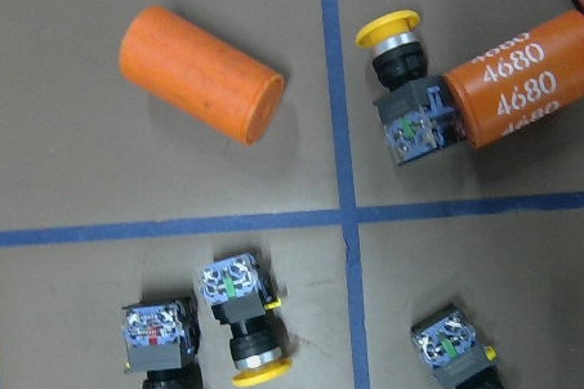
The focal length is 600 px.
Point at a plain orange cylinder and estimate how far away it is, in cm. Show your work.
Location: (175, 61)
Edges: (180, 109), (218, 40)
Size in the image = sqrt((218 - 180)^2 + (109 - 40)^2) = 79 px
Real size: about 4.3 cm
Distance from the camera = focal length * real size / size in the image = 600 * 4.3 / 79 = 32.7 cm
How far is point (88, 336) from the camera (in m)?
0.386
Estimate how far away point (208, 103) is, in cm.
32.6
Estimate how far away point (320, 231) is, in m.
0.376
